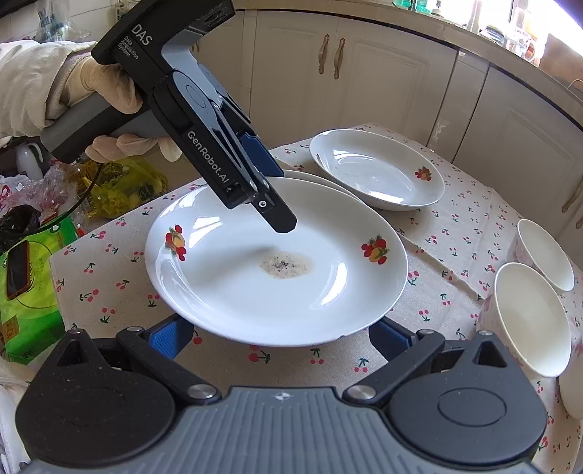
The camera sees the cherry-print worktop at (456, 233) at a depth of 28.1 cm.
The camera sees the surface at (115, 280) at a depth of 19.6 cm.
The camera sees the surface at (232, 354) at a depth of 16.9 cm.
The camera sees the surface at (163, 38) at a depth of 10.0 cm.
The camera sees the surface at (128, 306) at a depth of 18.2 cm.
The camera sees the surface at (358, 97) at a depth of 70.6 cm.
